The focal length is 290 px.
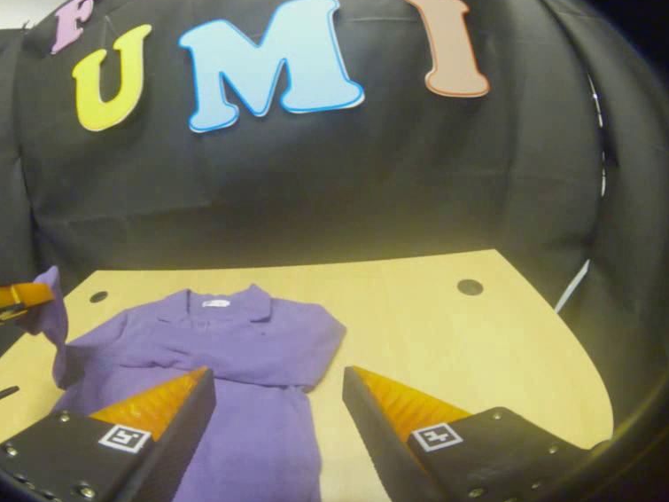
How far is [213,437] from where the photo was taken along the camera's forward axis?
0.735 ft

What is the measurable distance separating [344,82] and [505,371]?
548 millimetres

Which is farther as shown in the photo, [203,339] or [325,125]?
[325,125]

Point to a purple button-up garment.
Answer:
(238,360)

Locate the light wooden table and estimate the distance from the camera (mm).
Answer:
[470, 360], 325 mm

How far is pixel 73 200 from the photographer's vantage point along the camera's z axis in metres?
0.545

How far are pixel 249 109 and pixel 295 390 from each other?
513mm

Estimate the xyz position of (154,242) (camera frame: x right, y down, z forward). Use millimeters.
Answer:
(-436, -21, 596)

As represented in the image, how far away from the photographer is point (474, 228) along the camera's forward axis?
21.88 inches

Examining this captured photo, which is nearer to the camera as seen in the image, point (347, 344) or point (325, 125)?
point (347, 344)

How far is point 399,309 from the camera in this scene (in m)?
0.438

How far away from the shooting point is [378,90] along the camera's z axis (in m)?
0.417

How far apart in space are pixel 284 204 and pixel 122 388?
1.500 ft

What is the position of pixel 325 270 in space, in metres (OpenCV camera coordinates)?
(-0.017, 0.045, 0.559)

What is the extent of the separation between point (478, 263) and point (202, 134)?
627 millimetres

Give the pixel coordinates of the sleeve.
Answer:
(57, 329)

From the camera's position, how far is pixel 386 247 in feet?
1.907

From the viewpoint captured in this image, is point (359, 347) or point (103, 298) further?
point (103, 298)

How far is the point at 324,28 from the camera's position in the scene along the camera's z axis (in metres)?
0.355

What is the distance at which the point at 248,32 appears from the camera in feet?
1.207
